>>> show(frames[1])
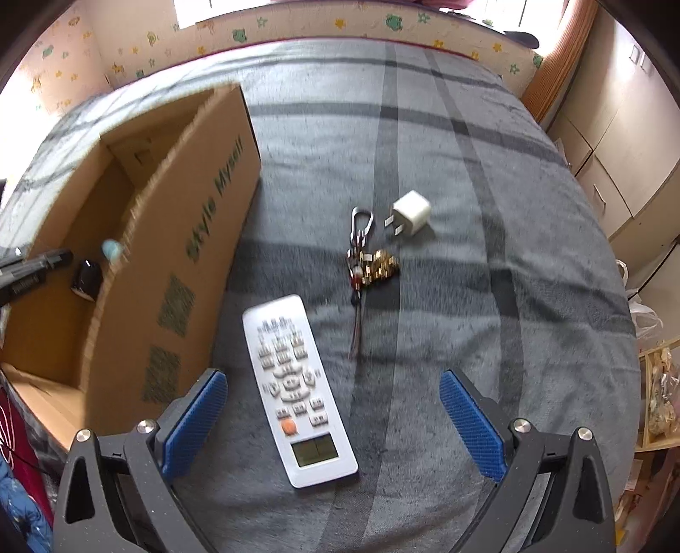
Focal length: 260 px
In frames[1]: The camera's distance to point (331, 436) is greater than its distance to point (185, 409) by 7.8 centimeters.
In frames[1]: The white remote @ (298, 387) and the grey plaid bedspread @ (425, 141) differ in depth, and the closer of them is the white remote.
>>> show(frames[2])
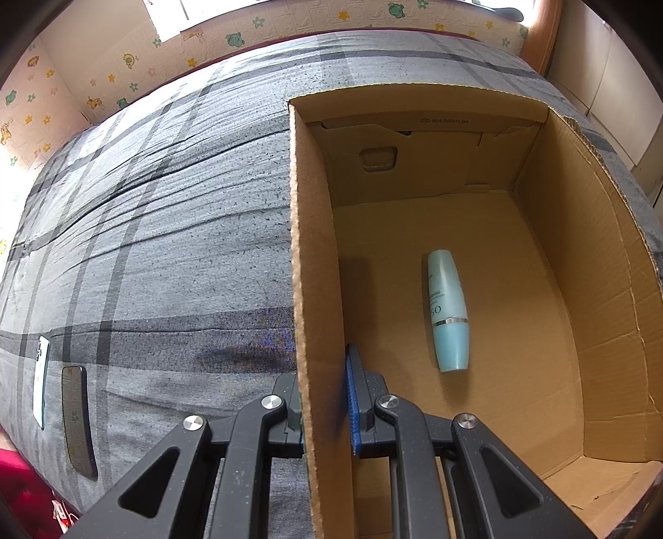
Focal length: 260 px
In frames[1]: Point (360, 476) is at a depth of 14.8 centimeters.
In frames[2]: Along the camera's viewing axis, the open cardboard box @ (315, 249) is 10.5 centimeters out.
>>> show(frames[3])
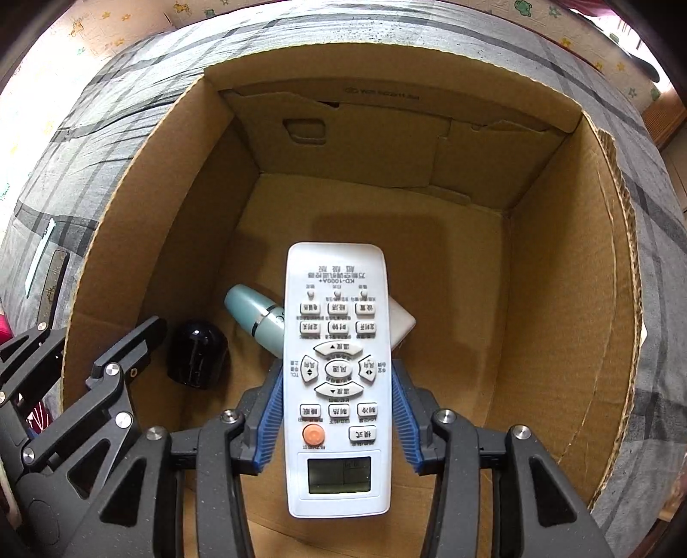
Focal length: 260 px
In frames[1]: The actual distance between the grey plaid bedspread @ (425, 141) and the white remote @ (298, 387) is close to 33.4 centimeters.
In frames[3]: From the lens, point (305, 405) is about 9.8 centimeters away.
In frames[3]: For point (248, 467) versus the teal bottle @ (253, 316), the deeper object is the teal bottle @ (253, 316).
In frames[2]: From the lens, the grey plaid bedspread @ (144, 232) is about 26.9 centimeters away.
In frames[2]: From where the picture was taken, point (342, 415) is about 9.2 centimeters away.
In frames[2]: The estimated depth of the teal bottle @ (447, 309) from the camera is 15.6 centimeters.
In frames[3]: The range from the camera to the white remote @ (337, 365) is 10.5 centimeters.
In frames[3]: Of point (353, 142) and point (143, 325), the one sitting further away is point (353, 142).
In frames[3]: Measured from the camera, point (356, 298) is 11.5 centimeters away.
